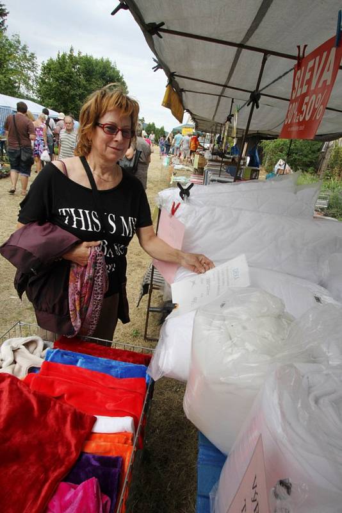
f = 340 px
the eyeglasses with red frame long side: 0.14 m.
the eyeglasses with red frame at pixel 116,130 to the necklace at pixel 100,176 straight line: 0.17 m.
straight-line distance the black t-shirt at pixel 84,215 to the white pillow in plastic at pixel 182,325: 0.52 m.
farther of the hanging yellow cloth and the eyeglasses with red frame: The hanging yellow cloth.
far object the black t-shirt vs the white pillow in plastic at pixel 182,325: The black t-shirt.
